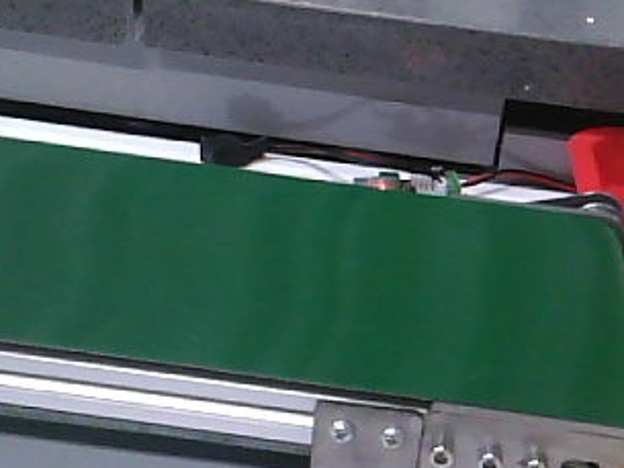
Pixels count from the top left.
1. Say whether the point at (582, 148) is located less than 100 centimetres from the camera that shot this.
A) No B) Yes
B
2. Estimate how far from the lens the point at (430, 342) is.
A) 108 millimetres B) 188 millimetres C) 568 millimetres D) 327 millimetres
D
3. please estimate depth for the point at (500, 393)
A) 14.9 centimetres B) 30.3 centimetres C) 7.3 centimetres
B
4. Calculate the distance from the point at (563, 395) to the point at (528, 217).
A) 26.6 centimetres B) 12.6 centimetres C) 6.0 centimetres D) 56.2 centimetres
B
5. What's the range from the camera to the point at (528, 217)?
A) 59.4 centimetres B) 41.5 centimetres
B
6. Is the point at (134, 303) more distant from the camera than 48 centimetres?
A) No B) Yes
A
